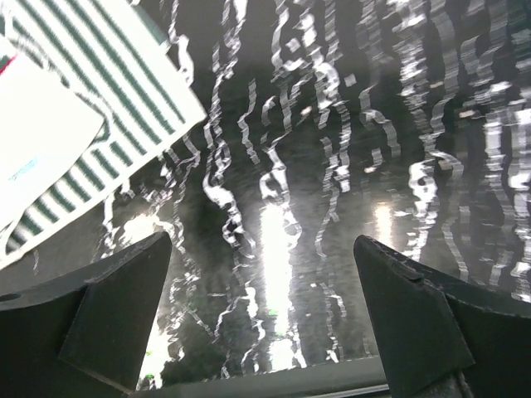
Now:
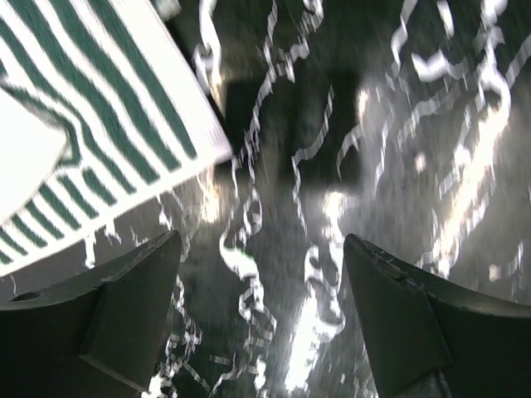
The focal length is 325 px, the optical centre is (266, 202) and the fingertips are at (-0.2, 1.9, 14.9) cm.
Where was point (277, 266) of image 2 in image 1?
[245, 193]
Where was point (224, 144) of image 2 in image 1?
[201, 111]
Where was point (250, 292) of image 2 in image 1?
[230, 218]
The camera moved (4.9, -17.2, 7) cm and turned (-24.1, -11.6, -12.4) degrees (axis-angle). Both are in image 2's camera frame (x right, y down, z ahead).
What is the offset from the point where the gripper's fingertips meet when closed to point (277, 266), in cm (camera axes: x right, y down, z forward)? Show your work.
Same point in image 1: (245, 193)
Lens distortion: small
With the camera's turn undone = (245, 193) rotated by (24.1, 11.6, 12.4) degrees = (332, 48)
Shift in y = 48 − 266 = -218 px
Pixels from centre = 48 − 202 = -154 px
Depth = (focal length × move down − pixels from centre × move ahead) / shift = (325 × (-17.2) − (-154) × 7) / (-218) = (-5590 − (-1078)) / (-218) = -4512 / (-218) = 20.7 cm
Right of the camera = (x − centre x) × depth / focal length = (277 − 266) × 20.7 / 325 = 0.7 cm
Down from the camera = (y − centre y) × depth / focal length = (266 − 202) × 20.7 / 325 = 4.1 cm
From the fingertips = (right, down, depth) − fingertips = (0.7, 4.1, 20.7) − (-0.2, 1.9, 14.9) = (0.9, 2.2, 5.8) cm
Between the fingers? no
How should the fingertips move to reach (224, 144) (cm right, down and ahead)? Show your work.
Same point in image 1: (201, 111)
Lens distortion: small
With the camera's turn undone = (201, 111) rotated by (24.1, 11.6, 12.4) degrees = (304, -73)
Shift in y = -73 − 144 = -217 px
Pixels from centre = -73 − 202 = -275 px
Depth = (focal length × move down − pixels from centre × move ahead) / shift = (325 × (-17.2) − (-275) × 7) / (-217) = (-5590 − (-1925)) / (-217) = -3665 / (-217) = 16.9 cm
Right of the camera = (x − centre x) × depth / focal length = (224 − 266) × 16.9 / 325 = -2.2 cm
Down from the camera = (y − centre y) × depth / focal length = (144 − 202) × 16.9 / 325 = -3.0 cm
From the fingertips = (right, down, depth) − fingertips = (-2.2, -3.0, 16.9) − (-0.2, 1.9, 14.9) = (-2.0, -4.9, 2.0) cm
Between the fingers? no
